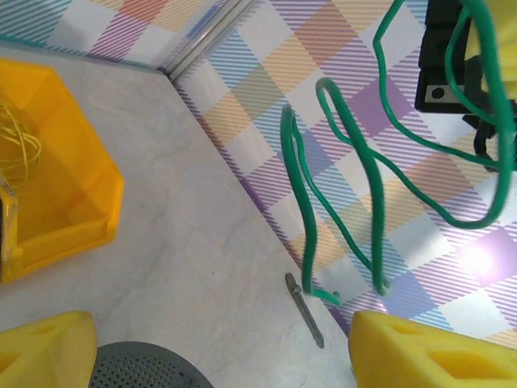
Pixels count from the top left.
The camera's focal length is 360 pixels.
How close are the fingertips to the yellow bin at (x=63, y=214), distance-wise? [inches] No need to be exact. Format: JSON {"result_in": 12}
